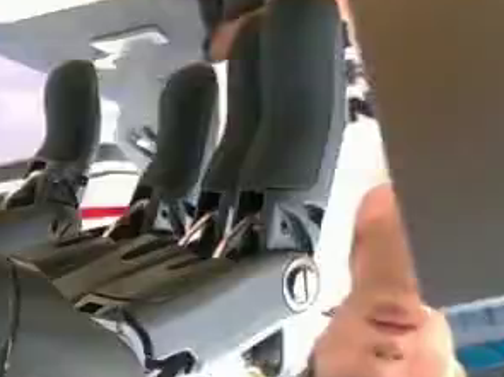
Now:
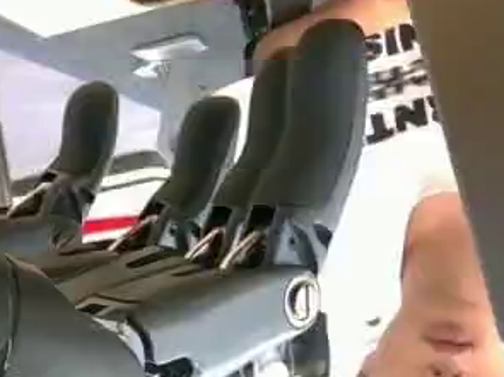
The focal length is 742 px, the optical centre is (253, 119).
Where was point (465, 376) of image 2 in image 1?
[406, 356]
